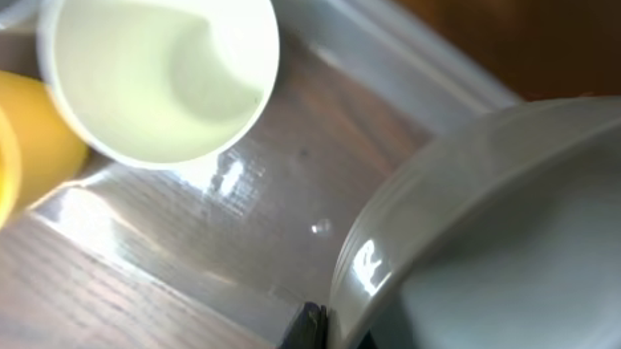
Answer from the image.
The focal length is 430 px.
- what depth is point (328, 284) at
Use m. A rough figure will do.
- 0.25 metres
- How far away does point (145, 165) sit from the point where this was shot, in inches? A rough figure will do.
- 6 inches
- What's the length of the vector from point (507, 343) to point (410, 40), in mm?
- 159 millimetres
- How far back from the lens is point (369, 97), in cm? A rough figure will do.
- 23 centimetres
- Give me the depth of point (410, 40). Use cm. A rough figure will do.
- 22 centimetres
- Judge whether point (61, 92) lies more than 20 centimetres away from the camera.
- no
